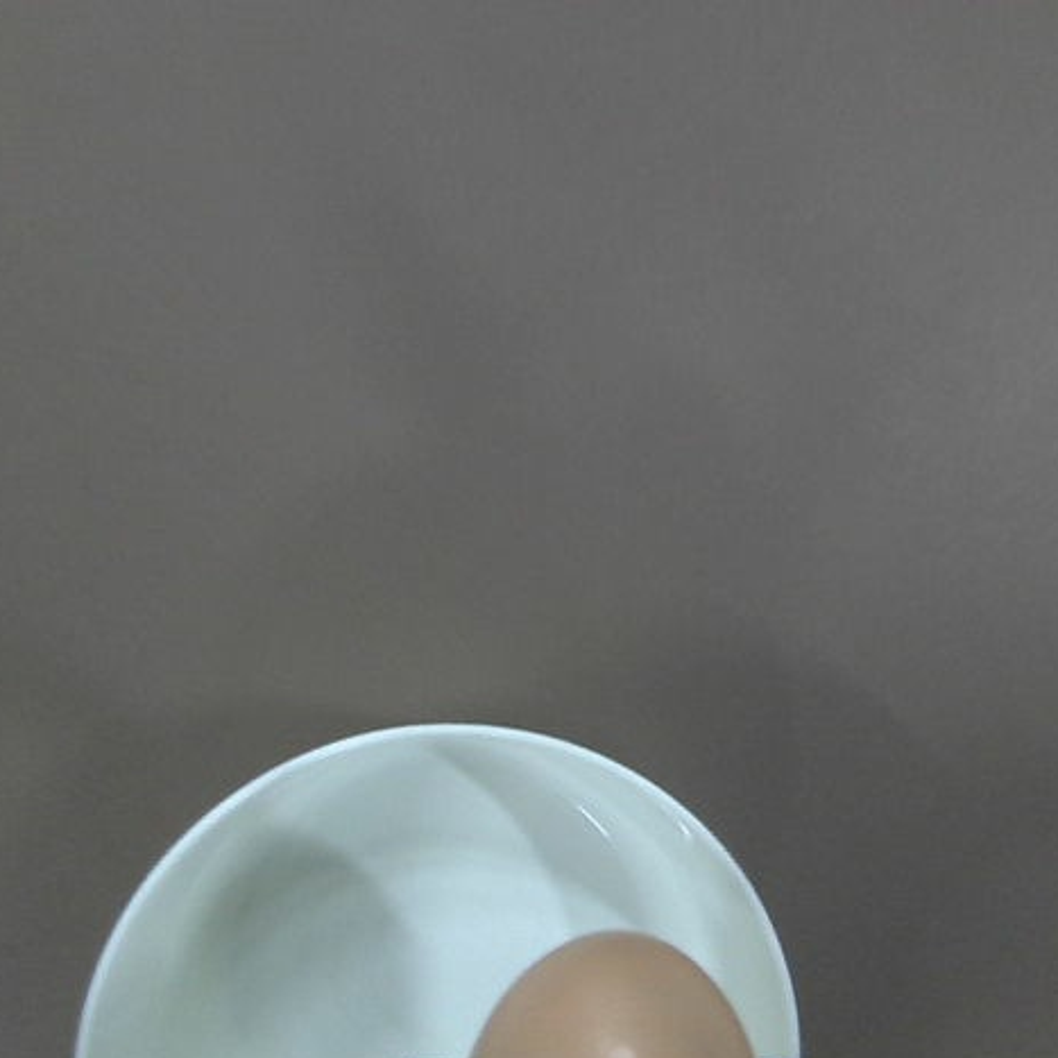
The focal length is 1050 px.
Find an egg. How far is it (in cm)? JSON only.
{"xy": [617, 1016], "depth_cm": 15.0}
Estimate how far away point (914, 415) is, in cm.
20.5
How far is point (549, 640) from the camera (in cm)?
20.1
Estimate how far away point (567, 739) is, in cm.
20.3
